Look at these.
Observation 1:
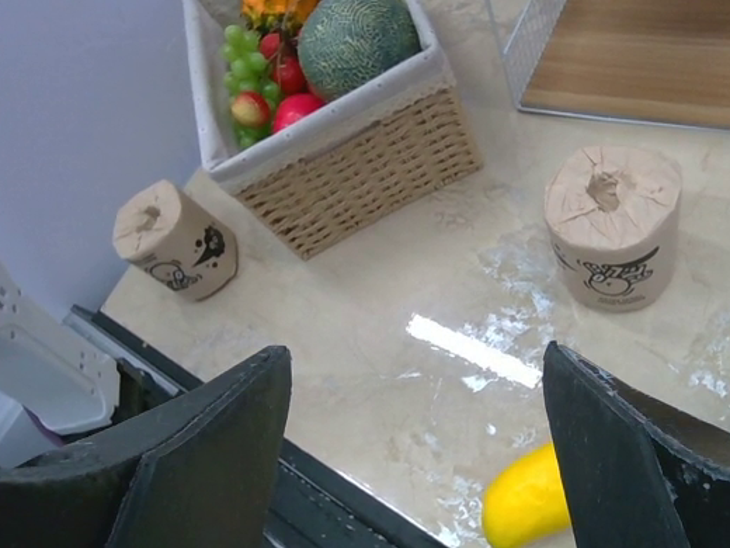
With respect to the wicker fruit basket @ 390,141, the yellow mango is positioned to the right in the frame.
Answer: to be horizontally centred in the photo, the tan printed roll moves left.
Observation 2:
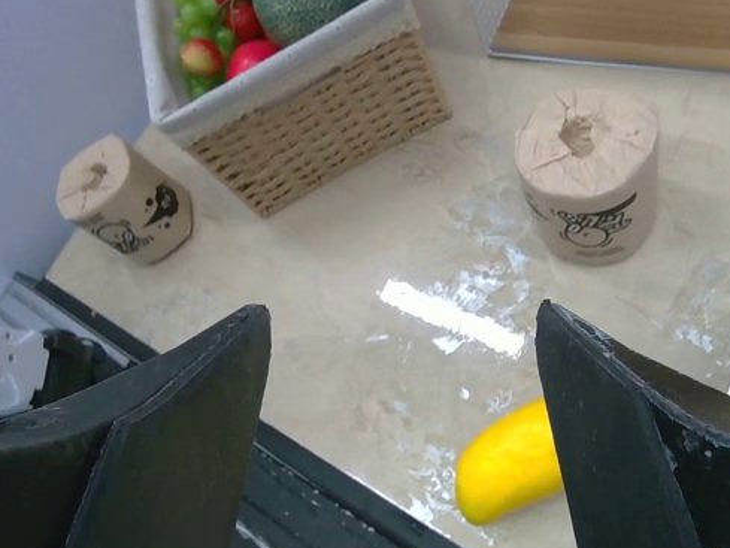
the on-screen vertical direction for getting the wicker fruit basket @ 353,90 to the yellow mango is down
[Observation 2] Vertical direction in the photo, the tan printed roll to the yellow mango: down.
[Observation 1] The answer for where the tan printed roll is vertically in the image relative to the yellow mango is up.
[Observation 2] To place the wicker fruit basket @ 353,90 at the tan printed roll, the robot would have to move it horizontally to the left in the image.
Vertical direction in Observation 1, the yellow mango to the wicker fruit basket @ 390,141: up.
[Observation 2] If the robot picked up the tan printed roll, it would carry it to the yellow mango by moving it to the right in the frame.
